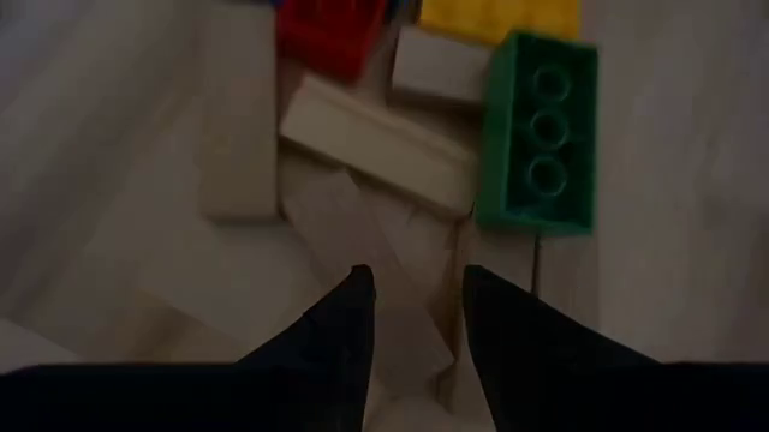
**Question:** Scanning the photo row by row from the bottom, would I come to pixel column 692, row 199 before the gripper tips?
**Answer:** No.

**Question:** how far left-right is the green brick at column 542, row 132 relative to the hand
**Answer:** Right by 41 mm.

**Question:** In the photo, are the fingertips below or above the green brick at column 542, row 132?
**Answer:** Below.

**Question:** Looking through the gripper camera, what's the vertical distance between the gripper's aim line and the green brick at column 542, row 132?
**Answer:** Up by 39 mm.

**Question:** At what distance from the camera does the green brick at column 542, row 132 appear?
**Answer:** 127 mm.

